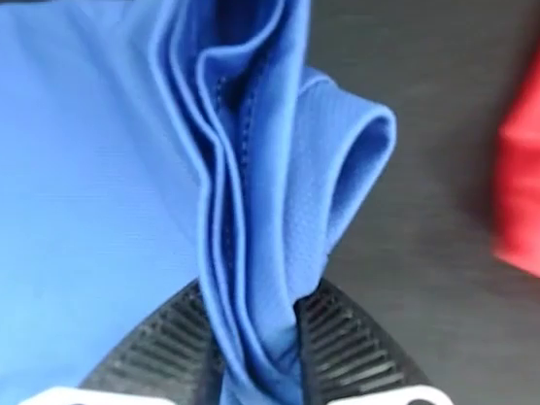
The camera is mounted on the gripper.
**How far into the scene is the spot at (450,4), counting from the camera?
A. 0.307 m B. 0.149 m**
B. 0.149 m

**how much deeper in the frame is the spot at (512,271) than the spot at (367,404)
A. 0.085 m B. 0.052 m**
A. 0.085 m

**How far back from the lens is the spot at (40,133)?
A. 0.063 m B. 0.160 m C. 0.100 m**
B. 0.160 m

